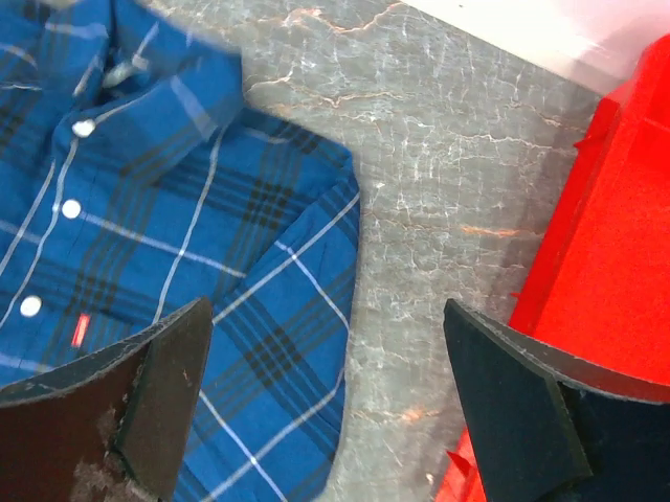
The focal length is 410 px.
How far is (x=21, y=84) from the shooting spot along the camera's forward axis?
0.32 m

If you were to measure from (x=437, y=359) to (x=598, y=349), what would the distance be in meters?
0.15

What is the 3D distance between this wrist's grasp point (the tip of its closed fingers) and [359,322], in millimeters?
208

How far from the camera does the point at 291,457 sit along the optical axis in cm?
32.7

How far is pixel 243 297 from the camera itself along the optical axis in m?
0.33

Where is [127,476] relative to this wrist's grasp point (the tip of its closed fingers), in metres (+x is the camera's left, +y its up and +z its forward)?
(0.042, -0.027, -0.062)

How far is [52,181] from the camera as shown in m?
0.33

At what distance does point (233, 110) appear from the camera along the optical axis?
316mm

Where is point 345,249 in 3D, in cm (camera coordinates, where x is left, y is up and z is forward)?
(-1.0, 0.2, 33.9)

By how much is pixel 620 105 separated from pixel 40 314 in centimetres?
48.4

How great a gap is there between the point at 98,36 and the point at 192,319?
11.71 inches

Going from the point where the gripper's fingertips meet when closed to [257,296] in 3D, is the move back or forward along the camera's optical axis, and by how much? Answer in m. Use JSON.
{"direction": "forward", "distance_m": 0.184}

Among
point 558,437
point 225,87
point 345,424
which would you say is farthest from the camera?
point 345,424

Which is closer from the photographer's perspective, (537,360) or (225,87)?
(537,360)

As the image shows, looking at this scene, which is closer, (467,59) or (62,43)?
(62,43)

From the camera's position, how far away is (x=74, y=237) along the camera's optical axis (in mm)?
329

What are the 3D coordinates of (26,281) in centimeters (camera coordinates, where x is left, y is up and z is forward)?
(24.4, -2.4, 32.2)

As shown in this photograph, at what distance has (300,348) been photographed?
332mm

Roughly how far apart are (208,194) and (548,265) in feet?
0.93

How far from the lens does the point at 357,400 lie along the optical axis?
350 mm

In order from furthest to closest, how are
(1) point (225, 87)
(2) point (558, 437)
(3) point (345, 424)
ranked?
1. (3) point (345, 424)
2. (1) point (225, 87)
3. (2) point (558, 437)

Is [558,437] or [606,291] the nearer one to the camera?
[558,437]

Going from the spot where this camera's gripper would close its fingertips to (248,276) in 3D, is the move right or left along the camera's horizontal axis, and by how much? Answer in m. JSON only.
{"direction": "left", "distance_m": 0.067}

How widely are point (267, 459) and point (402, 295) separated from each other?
0.567 feet

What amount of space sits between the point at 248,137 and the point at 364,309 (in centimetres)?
17.5

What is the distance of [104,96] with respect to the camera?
0.32 metres

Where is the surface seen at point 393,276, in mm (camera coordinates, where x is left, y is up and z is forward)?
(-52, -21, 355)
